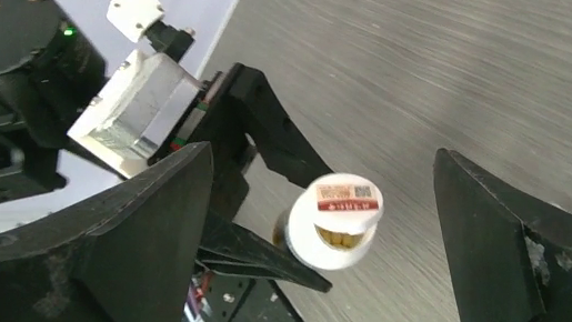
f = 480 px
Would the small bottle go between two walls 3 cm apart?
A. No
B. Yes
A

